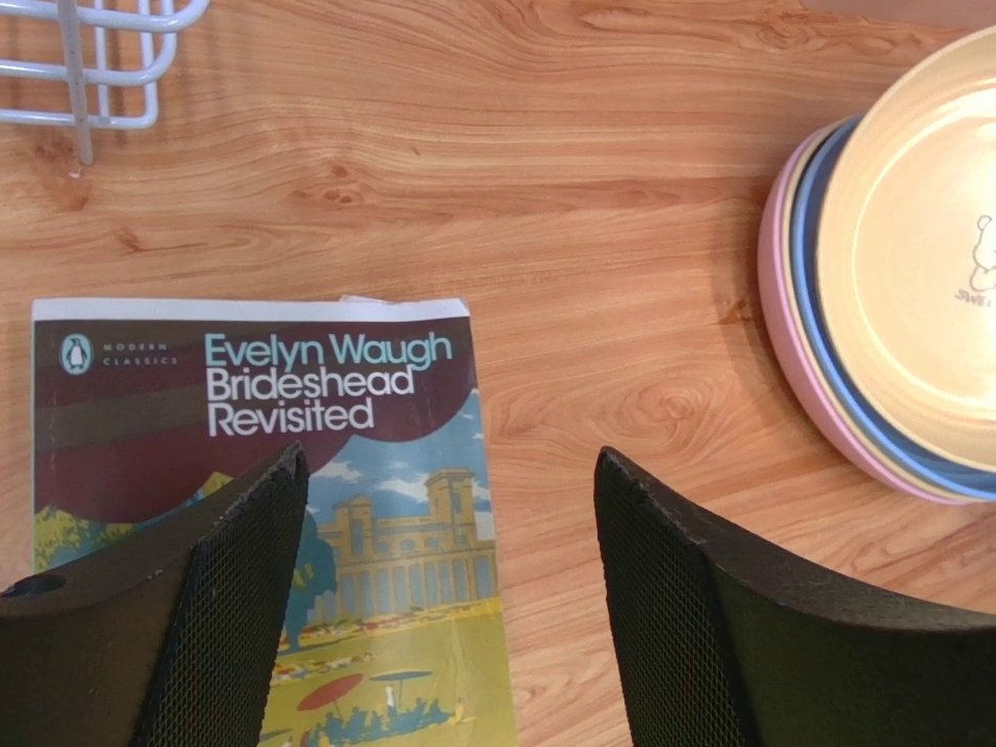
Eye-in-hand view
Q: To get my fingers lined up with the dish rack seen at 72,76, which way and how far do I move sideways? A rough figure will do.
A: Left 9 cm.
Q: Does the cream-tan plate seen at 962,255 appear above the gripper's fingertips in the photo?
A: Yes.
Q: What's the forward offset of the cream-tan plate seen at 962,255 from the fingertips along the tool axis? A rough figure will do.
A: 17 cm.
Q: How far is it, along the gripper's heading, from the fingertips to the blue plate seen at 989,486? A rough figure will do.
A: 8 cm.
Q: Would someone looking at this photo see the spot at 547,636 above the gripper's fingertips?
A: No.
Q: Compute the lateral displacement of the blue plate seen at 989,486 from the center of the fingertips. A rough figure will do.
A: Right 24 cm.
